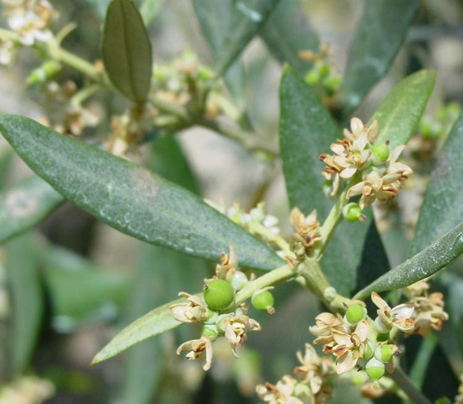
- So how far is the blurred leaf near (307, 176) from the olive leaf near (140, 330)?
- Approximately 0.051 metres.
- How long is it, the blurred leaf near (307, 176)?
- Approximately 0.043 metres.
- Which is nearer to us in this shot, the flower cluster near (220, 311) or the blurred leaf near (307, 176)?
- The flower cluster.
- Could you estimate how far the cluster of olives near (371, 347) is from the camera?
- Approximately 0.157 metres.
